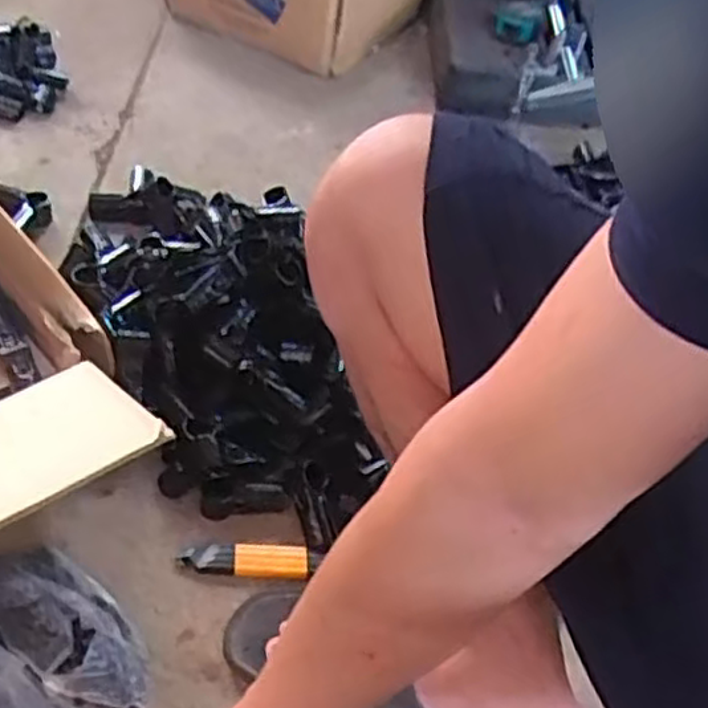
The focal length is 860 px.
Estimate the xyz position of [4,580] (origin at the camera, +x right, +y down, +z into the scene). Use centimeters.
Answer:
(-30.7, 19.8, 69.4)

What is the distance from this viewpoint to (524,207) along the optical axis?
1.679ft

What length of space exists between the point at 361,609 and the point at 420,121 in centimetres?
27.5

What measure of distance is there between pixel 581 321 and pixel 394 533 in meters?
0.125

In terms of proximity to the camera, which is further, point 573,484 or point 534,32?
point 534,32

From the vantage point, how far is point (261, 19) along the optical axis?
144.6 cm

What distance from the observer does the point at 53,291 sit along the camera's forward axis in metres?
0.823

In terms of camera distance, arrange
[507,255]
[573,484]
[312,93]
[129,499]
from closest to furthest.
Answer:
[573,484] → [507,255] → [129,499] → [312,93]

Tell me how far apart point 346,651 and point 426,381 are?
0.170 m

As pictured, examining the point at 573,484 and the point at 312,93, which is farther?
the point at 312,93

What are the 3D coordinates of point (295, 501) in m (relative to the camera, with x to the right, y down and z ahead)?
(-0.059, 0.143, 0.807)

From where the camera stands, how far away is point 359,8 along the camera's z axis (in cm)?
140.3

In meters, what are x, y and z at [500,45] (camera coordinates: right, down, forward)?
(0.201, -0.444, 1.425)

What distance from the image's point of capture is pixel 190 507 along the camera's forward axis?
0.808 meters

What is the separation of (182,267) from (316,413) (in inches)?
8.20

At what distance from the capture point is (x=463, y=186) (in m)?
0.496

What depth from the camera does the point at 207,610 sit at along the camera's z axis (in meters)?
0.740

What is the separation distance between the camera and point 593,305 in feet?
1.149

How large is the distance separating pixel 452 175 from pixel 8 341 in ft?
1.807

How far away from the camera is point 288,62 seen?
1.468 m

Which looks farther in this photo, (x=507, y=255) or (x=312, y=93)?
(x=312, y=93)

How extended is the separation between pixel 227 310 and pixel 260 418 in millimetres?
110

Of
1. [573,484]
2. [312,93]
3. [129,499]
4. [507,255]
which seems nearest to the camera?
[573,484]
